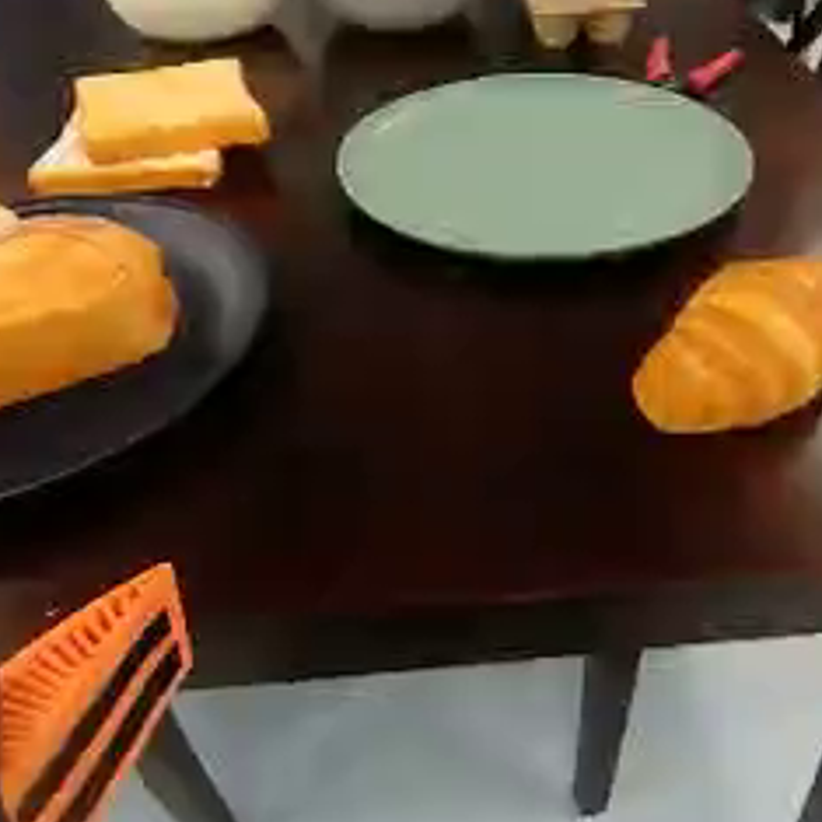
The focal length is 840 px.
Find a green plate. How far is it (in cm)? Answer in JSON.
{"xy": [540, 176], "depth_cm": 52.1}
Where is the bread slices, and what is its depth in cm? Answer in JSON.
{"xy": [166, 110], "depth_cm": 52.5}
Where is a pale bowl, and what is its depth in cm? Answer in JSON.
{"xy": [190, 8], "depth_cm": 68.8}
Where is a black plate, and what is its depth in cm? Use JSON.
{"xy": [218, 337], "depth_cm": 38.8}
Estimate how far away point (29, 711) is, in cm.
13.1
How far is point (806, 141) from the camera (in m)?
0.572
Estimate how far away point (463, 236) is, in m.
0.457
